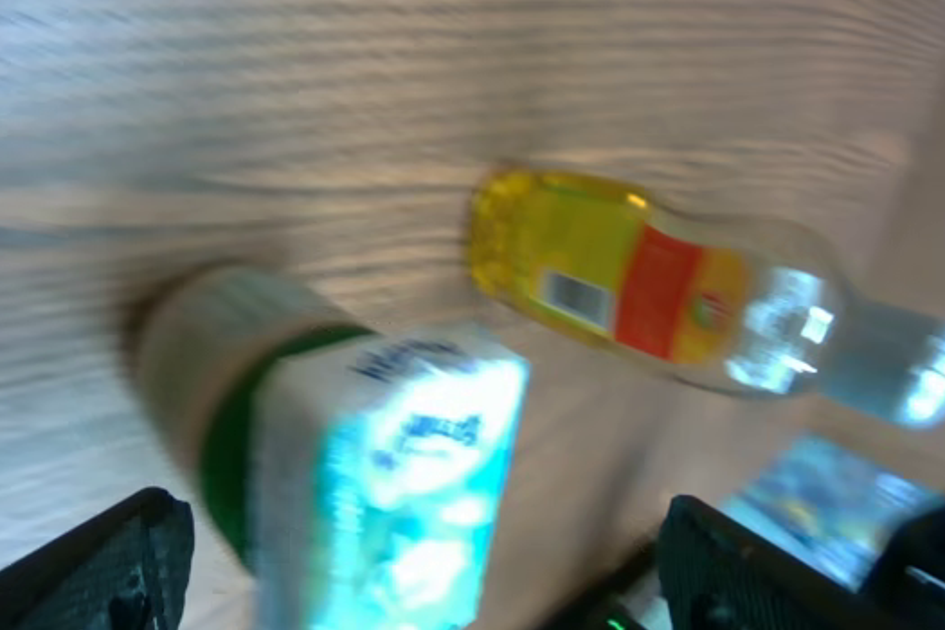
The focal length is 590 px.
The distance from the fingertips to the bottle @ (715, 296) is 5.2 in.
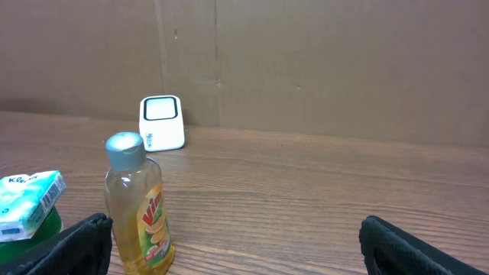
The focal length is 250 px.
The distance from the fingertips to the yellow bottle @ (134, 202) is 6.5 in.
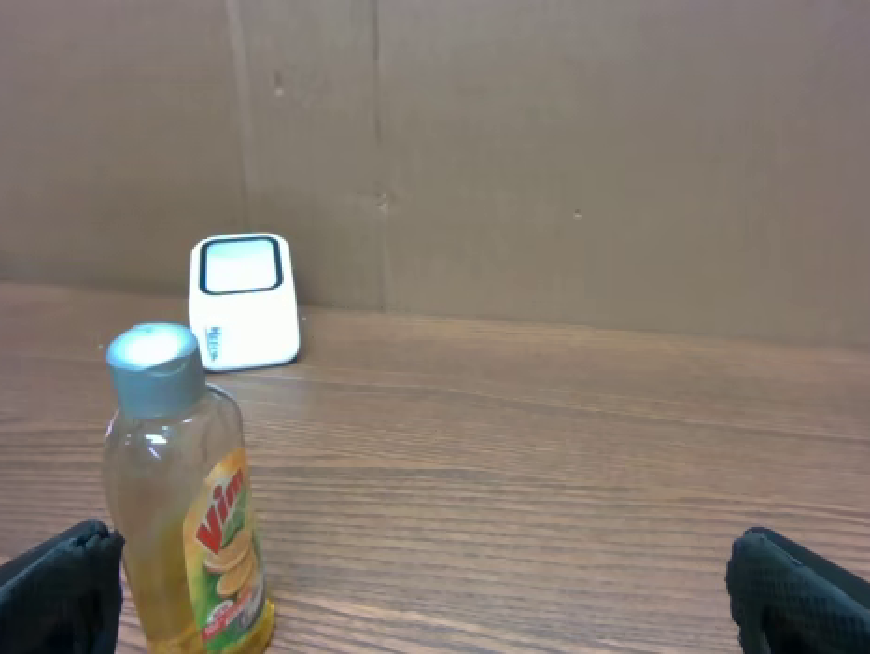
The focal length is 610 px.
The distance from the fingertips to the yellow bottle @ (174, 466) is 6.4 in.
